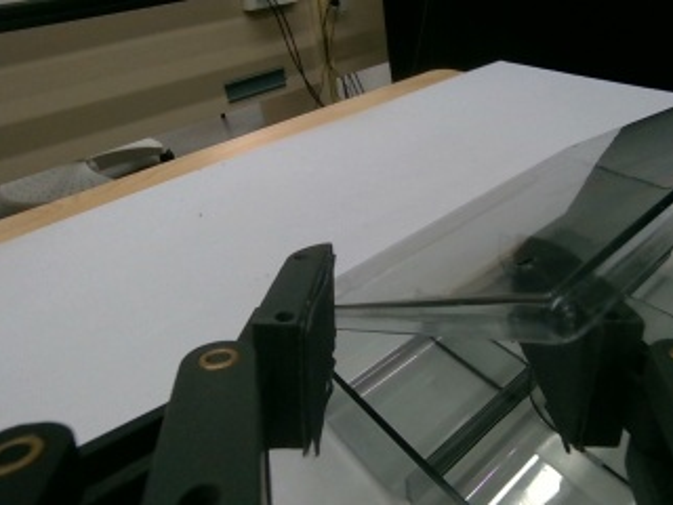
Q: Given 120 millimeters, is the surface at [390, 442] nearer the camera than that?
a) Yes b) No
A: b
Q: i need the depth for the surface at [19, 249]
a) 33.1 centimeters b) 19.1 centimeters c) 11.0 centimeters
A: a
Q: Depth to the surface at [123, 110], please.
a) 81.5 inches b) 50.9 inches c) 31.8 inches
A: b
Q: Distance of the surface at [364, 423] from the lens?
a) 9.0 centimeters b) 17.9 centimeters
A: b
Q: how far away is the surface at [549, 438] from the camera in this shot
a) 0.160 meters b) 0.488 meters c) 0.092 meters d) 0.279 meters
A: a
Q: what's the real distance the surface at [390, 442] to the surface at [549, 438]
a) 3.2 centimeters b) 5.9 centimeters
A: b
